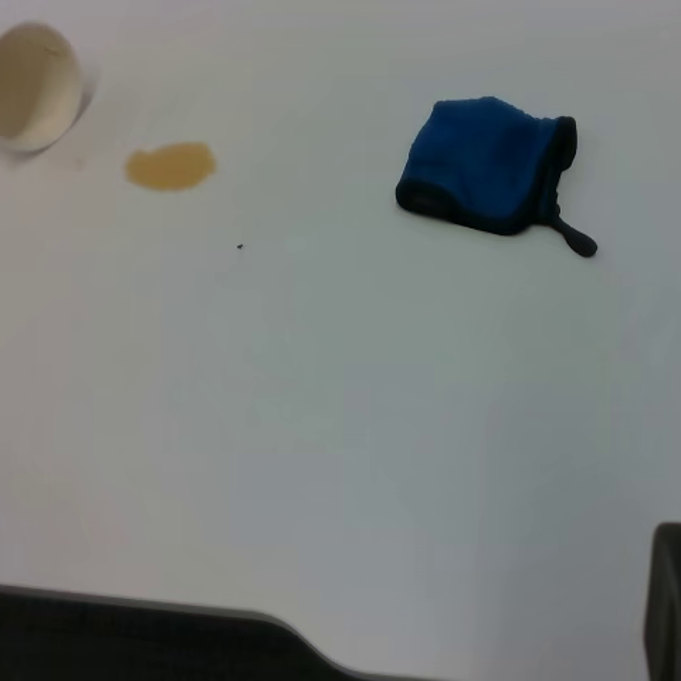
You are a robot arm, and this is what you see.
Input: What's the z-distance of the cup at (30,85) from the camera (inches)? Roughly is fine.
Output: 26 in
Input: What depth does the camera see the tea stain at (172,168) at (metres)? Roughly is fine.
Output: 0.64 m
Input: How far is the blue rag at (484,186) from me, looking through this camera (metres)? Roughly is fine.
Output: 0.62 m
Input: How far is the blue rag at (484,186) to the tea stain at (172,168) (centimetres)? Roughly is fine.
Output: 23 cm
